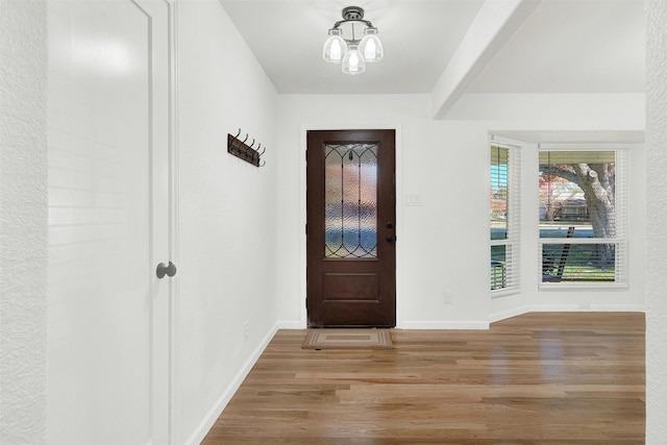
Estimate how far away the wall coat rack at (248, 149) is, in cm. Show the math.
Endpoints: (227, 141), (265, 161)
True size ~ 30.4 cm
Size in the image = sqrt((265 - 227)**2 + (161 - 141)**2) = 43 px
Focal length ~ 410 px
Distance from the camera = focal length * true size / size in the image = 410 * 30.4 / 43 = 289.9 cm
